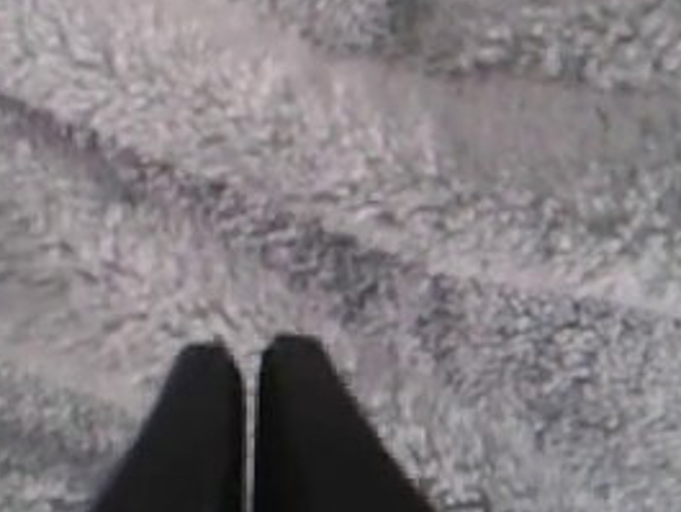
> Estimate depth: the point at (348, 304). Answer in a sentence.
It's roughly 15.4 centimetres from the lens.
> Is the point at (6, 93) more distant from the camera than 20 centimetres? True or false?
false
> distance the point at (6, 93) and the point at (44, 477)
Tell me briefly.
Best guess: 4.7 centimetres.
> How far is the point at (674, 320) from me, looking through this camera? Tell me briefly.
Estimated at 15.1 centimetres.
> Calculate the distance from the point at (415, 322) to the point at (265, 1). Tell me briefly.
Approximately 4.2 centimetres.
